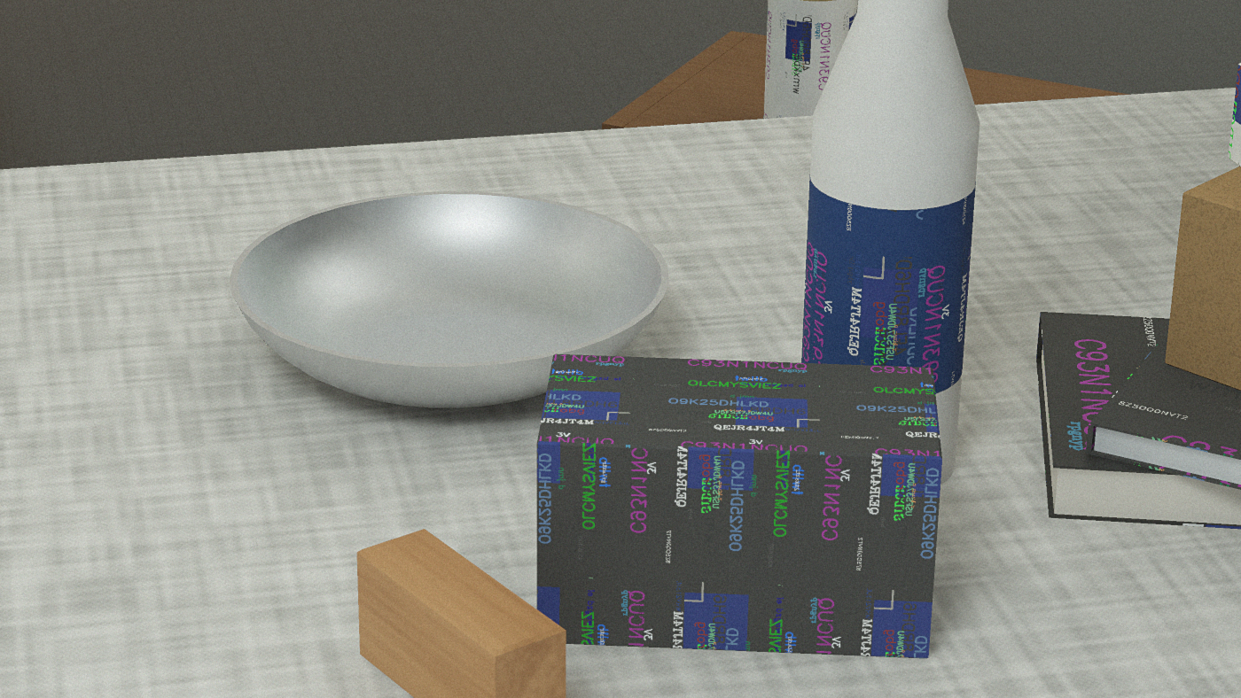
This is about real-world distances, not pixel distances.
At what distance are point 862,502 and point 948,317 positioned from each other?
0.423 feet

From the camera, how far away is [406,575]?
89.5cm

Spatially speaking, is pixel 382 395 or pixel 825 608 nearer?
pixel 825 608

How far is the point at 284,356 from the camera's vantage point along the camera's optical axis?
1.078m

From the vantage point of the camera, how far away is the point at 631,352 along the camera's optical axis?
3.764 feet

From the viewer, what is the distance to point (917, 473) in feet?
2.959

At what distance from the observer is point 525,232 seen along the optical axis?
1.190 meters

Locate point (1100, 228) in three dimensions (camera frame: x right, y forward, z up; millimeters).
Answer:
(219, 1275, 55)

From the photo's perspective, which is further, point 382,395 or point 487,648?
point 382,395

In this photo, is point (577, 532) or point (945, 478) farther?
point (945, 478)

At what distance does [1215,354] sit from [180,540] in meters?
0.389

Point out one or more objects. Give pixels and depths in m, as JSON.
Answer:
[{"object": "bowl", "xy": [447, 294], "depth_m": 1.180}, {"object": "box", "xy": [738, 505], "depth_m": 0.910}]

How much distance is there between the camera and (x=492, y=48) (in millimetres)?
3784

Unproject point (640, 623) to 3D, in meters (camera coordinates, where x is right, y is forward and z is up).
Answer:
(0.007, 0.931, -0.092)

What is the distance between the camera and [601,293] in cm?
115.8

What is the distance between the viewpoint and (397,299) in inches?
46.25

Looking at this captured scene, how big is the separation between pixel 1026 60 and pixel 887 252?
2.832 m

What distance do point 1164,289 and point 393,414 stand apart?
35.1 cm
